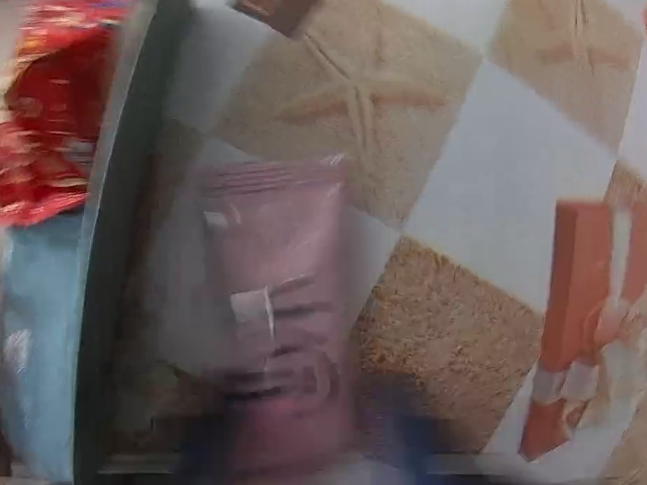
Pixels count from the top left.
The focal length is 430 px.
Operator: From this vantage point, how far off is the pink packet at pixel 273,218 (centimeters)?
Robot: It's 11.6 centimeters away.
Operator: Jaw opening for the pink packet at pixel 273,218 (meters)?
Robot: Close to 0.033 meters.
